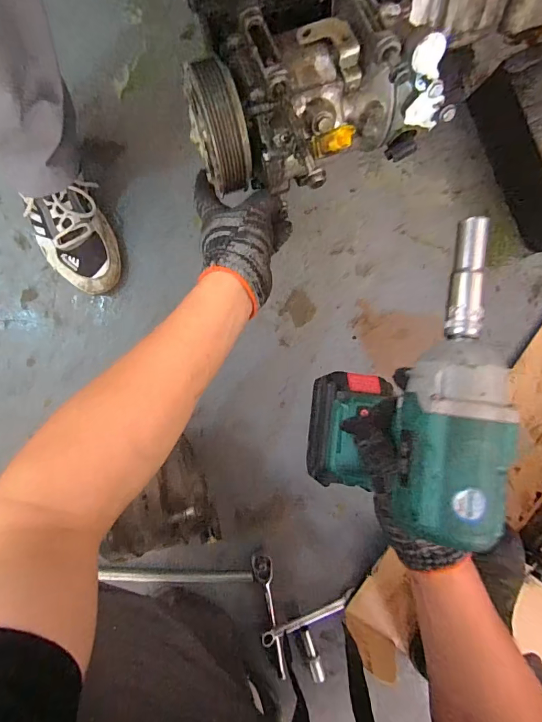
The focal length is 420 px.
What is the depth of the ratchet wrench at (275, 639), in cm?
61.5
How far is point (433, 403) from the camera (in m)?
0.322
